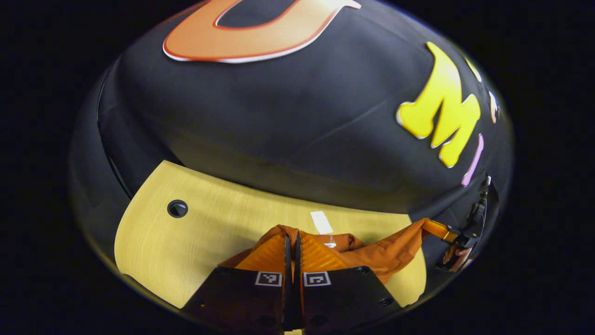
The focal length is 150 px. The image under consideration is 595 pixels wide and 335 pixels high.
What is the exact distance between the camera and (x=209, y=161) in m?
0.292

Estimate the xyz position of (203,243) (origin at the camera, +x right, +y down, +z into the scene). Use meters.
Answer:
(-0.181, 0.162, 0.215)

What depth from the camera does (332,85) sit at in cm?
18.1

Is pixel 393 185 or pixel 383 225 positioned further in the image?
pixel 383 225

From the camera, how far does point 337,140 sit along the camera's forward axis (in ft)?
0.808

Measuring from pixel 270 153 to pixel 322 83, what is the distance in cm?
16.3

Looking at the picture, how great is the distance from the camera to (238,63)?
0.147 m

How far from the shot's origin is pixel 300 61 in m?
0.155

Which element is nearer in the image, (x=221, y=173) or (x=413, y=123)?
(x=413, y=123)

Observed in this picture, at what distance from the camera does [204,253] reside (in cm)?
19.9

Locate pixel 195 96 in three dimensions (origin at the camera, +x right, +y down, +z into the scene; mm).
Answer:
(-159, -134, 168)

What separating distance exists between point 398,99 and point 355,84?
0.089 meters

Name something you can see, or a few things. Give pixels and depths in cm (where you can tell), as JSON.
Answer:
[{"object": "rust-orange garment", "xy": [372, 253]}, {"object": "wooden table", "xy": [153, 242]}, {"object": "tabletop", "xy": [177, 208], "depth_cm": 24.1}]

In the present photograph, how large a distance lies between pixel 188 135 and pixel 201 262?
27.8 cm

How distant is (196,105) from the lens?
0.593 feet

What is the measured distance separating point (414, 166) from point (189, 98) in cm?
50.7

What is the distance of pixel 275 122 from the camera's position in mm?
220
